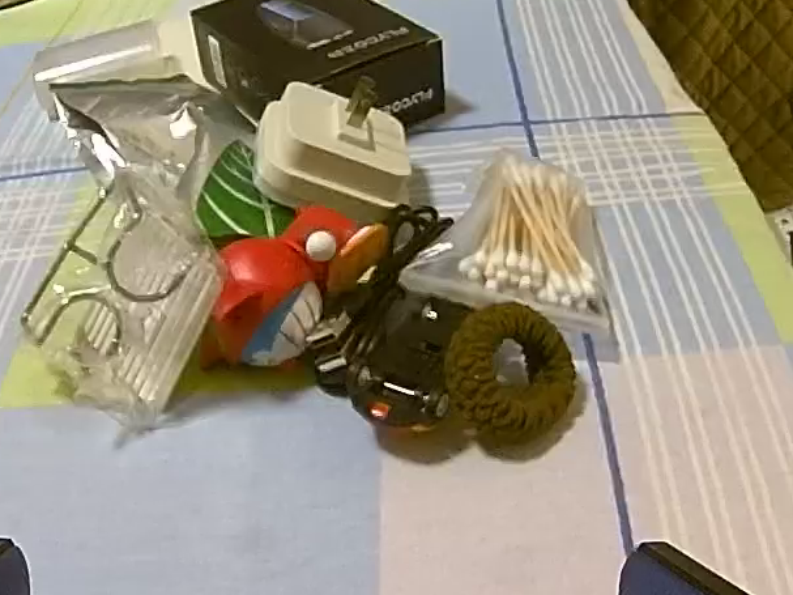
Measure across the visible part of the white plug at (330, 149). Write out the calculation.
Physical size ≈ 6.4 cm
Opposite edges: (255, 149), (406, 149)
Size in pixels = 406 − 255 = 151 px
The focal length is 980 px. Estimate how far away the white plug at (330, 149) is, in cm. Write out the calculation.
Depth = focal length × physical size ÷ size in pixels = 980 × 6.4 ÷ 151 = 41.5 cm
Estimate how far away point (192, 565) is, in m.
0.293
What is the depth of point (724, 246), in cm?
37.7
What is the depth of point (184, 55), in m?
0.582
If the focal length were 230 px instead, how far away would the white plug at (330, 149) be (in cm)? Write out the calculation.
Depth = focal length × physical size ÷ size in pixels = 230 × 6.4 ÷ 151 = 9.7 cm
